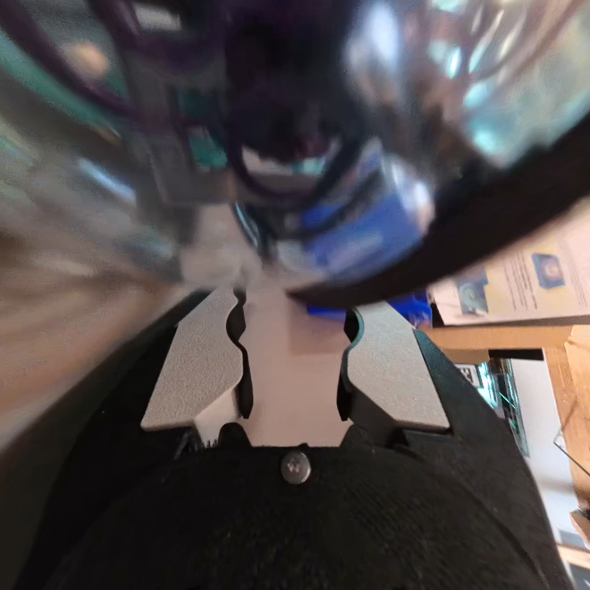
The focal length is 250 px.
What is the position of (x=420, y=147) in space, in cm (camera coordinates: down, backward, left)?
(-2.0, -3.3, -1.7)

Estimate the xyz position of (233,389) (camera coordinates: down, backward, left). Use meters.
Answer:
(0.026, -0.069, 0.017)

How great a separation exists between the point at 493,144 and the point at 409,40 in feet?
0.051

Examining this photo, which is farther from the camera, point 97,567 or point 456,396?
point 456,396

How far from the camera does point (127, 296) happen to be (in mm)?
95

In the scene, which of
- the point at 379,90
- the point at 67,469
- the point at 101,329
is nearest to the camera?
the point at 379,90

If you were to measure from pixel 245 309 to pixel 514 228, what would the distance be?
13.3 centimetres

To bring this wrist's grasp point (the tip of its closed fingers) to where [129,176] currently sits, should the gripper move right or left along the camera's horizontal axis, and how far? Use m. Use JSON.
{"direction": "left", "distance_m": 0.026}

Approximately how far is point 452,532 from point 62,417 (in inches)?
3.99

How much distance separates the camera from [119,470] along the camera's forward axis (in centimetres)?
5.2

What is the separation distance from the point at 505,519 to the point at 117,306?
120 millimetres

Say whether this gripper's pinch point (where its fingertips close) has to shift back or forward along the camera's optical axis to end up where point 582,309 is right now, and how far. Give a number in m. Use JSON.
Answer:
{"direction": "forward", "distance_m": 0.225}

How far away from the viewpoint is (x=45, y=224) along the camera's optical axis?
7.0 cm

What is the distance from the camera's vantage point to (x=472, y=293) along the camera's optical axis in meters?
0.384

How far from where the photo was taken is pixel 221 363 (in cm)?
7.7

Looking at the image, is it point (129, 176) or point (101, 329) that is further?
point (101, 329)

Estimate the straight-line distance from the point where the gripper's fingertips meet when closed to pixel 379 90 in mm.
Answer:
124

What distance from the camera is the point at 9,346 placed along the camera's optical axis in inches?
2.63

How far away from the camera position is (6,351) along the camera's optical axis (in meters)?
0.066

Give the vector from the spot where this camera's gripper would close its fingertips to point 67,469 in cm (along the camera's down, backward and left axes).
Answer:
(5.1, 10.0, 4.8)

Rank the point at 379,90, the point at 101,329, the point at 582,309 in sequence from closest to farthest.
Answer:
1. the point at 379,90
2. the point at 101,329
3. the point at 582,309

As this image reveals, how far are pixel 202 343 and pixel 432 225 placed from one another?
7.5cm

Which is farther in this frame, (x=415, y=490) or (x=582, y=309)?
(x=582, y=309)

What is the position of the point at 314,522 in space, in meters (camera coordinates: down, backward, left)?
(0.039, -0.043, -0.003)

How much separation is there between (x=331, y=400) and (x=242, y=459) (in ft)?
0.753

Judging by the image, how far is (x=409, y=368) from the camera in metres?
0.075

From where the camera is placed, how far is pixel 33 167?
3.8cm
